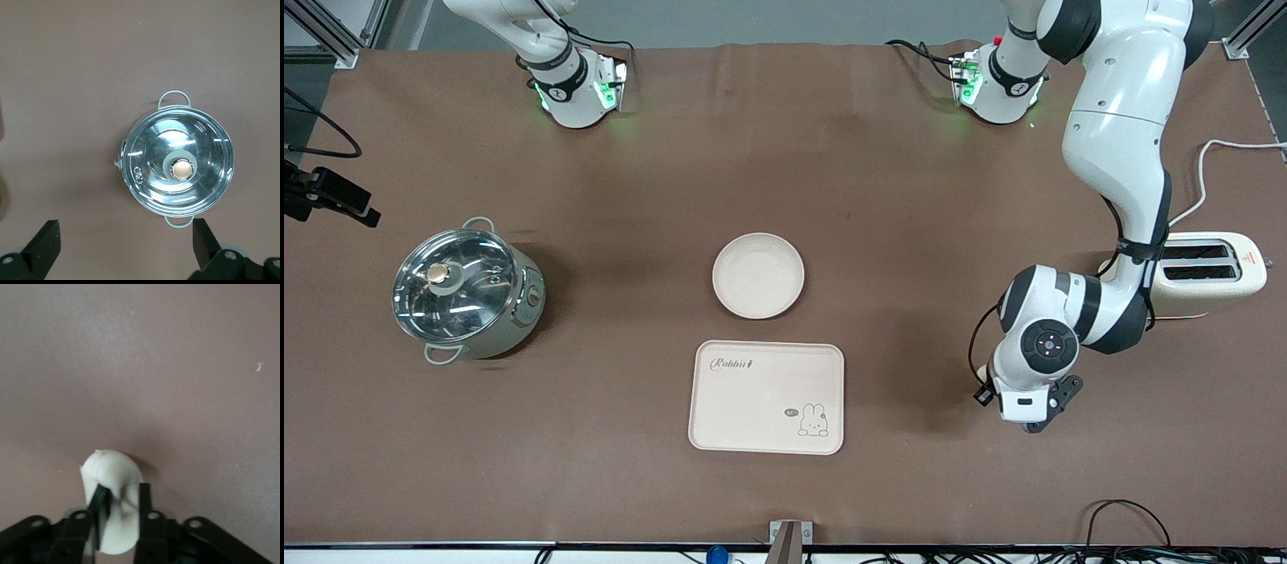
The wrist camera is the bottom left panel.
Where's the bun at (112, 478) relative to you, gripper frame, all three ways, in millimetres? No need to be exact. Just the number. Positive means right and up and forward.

[-5, 24, -12]

